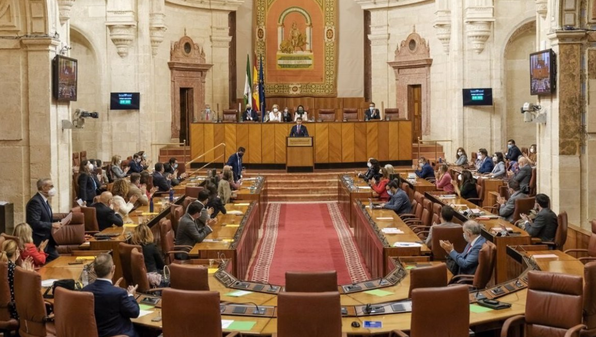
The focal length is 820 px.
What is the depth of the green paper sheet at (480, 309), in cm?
682.4
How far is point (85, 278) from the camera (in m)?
7.965
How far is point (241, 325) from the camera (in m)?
6.387
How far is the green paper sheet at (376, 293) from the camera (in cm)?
750.4
